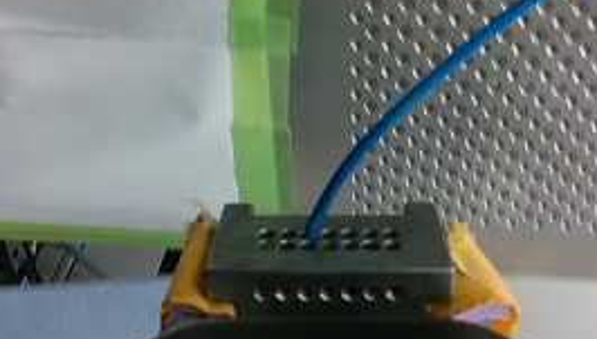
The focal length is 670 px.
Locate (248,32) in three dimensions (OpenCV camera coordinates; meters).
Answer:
(-0.032, -0.088, 0.431)

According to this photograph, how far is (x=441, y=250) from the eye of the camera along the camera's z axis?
11.4 centimetres

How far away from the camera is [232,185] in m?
0.530

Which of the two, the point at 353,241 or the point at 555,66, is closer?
the point at 353,241

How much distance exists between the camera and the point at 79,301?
0.583 metres

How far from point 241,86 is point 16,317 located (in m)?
0.299

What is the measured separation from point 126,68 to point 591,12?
0.992ft

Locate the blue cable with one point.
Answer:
(512,7)

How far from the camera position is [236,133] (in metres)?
0.491

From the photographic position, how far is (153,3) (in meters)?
0.430

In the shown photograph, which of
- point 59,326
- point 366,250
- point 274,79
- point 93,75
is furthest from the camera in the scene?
point 59,326

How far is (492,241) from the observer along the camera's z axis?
1.764 ft

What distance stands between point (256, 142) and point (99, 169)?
13.9 cm

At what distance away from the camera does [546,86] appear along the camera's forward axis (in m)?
0.429

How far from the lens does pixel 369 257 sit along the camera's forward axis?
11.3cm

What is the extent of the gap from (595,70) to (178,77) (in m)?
0.273

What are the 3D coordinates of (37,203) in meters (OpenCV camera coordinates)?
(-0.223, 0.029, 0.587)

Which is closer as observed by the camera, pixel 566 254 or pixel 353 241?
pixel 353 241

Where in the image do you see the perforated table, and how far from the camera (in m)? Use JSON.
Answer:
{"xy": [566, 142], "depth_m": 0.459}
